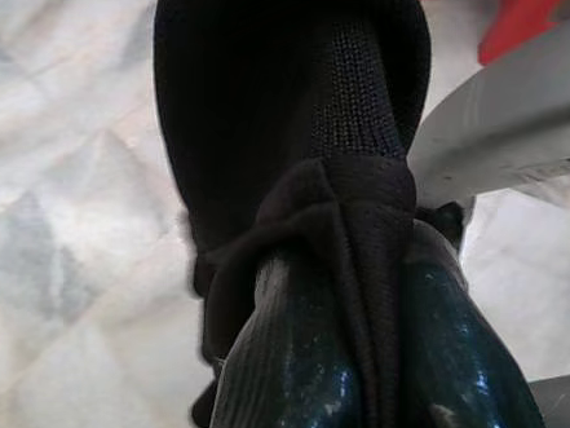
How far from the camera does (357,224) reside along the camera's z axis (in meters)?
0.070

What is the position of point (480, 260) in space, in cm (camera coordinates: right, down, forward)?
(34.1, 8.1, 89.4)

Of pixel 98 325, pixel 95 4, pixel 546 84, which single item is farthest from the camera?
pixel 95 4

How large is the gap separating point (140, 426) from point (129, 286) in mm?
220

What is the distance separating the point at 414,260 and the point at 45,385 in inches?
35.67

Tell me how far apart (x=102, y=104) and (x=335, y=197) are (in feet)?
3.368

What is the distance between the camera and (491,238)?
0.905 metres

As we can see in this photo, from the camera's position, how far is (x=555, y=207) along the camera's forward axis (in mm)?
915

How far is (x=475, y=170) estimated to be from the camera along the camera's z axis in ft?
1.309

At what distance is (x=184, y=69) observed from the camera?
0.382ft

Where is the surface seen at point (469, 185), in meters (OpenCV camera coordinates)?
(0.155, -0.024, 0.428)

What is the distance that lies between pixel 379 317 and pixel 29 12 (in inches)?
48.60

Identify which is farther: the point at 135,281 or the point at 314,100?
the point at 135,281

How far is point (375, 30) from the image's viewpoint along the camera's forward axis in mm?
94

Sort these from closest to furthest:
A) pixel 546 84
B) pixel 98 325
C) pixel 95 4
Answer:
pixel 546 84
pixel 98 325
pixel 95 4

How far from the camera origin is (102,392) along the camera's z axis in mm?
837

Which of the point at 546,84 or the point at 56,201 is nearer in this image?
the point at 546,84

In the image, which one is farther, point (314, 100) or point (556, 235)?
point (556, 235)

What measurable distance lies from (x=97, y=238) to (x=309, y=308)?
3.026ft

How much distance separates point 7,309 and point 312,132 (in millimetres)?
938

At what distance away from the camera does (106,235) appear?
92.7cm

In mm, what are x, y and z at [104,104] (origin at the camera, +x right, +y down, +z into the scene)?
(-343, -209, 1016)

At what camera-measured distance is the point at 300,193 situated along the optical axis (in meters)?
0.082
